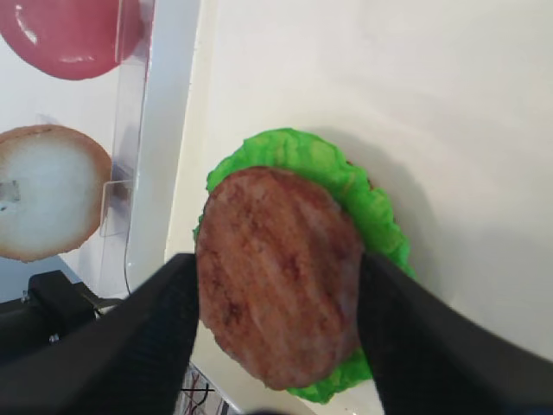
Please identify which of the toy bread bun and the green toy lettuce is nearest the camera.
the green toy lettuce
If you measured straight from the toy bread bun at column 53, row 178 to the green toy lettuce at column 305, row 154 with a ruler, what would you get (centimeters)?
19 cm
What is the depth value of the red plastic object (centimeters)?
25 cm
